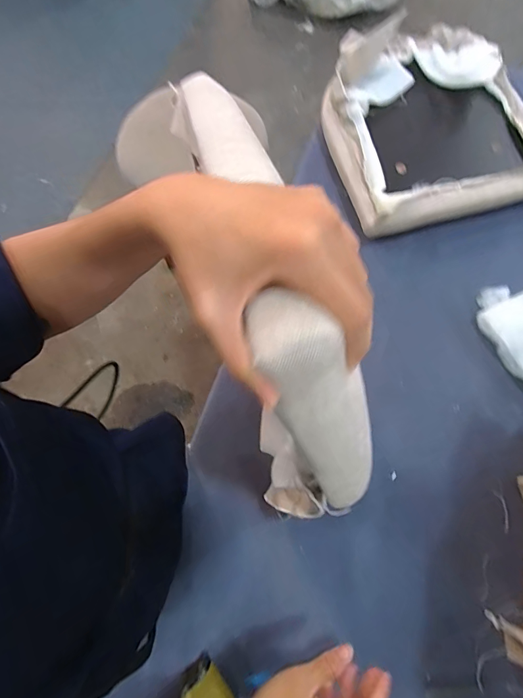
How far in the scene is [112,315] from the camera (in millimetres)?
1626

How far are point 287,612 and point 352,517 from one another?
17.5 cm

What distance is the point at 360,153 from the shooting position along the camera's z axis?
77.2 cm

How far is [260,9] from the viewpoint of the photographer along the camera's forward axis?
212.1 centimetres

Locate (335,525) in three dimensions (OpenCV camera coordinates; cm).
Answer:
(12.4, 29.0, 64.8)

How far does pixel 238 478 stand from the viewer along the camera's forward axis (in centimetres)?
66.6

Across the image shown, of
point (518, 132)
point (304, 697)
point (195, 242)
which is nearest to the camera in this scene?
point (195, 242)

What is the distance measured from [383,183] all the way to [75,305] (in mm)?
648

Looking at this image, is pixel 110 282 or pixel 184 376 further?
pixel 184 376

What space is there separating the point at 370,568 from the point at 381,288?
1.641 ft

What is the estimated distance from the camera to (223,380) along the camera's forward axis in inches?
28.05

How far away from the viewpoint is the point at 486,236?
833mm

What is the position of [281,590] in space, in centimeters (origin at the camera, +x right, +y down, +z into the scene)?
(3.2, 38.1, 62.6)

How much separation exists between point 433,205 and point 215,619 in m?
0.833

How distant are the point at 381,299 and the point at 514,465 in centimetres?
37.0

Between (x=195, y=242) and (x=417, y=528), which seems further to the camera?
(x=417, y=528)

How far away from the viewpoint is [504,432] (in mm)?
683

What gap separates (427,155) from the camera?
0.816 m

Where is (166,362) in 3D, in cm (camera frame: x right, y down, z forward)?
(-37.5, 5.0, 152.1)

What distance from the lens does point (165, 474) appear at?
0.509m

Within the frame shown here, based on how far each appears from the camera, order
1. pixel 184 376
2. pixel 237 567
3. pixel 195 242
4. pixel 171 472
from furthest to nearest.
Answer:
pixel 184 376 → pixel 237 567 → pixel 171 472 → pixel 195 242

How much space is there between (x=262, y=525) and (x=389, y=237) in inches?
23.58

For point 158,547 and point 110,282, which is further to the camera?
point 158,547
